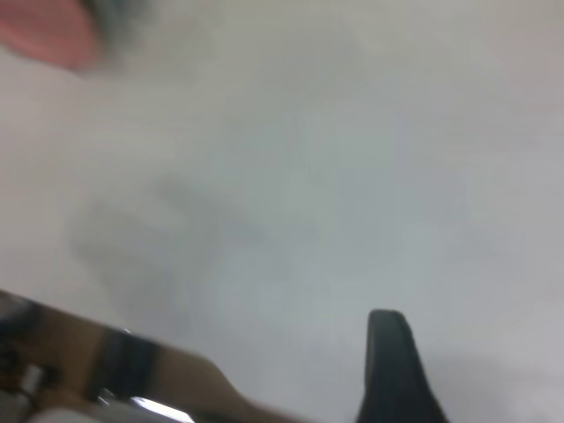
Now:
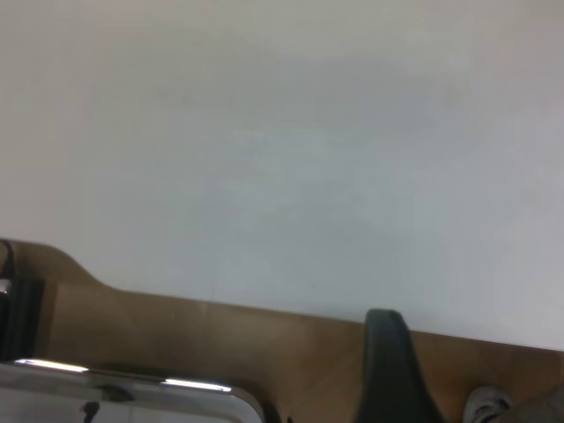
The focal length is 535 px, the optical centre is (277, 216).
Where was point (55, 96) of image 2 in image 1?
[223, 245]
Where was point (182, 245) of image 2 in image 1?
[303, 381]
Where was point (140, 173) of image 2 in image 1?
[277, 315]
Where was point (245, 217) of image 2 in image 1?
[356, 366]
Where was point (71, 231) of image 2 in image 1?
[220, 354]
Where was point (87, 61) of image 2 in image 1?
[249, 220]
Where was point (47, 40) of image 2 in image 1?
[222, 200]
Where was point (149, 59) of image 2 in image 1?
[296, 224]
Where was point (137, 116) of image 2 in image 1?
[281, 269]
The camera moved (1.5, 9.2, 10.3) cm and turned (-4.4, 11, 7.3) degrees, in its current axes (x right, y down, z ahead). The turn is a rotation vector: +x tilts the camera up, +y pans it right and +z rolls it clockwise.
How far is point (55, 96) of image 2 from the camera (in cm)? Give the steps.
Match in image 1: (223, 245)
Lens distortion: small
With the camera's turn undone = (223, 245) rotated by (4.4, -11, -7.3) degrees = (118, 218)
Disparity in y = 218 - 96 = 122 px
Pixels from centre = 218 - 216 = 2 px
Depth = (focal length * move down - pixels from centre * move ahead) / disparity = (535 * 9.2 - 2 * 10.3) / 122 = (4922 - 20.6) / 122 = 4901.4 / 122 = 40.2 cm
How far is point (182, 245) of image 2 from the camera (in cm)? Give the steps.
Match in image 1: (303, 381)
Lens distortion: small
With the camera's turn undone = (303, 381) rotated by (4.4, -11, -7.3) degrees = (218, 340)
Disparity in y = 340 - 245 = 95 px
Pixels from centre = 340 - 216 = 124 px
Depth = (focal length * move down - pixels from centre * move ahead) / disparity = (535 * 9.2 - 124 * 10.3) / 95 = (4922 - 1277.2) / 95 = 3644.8 / 95 = 38.4 cm
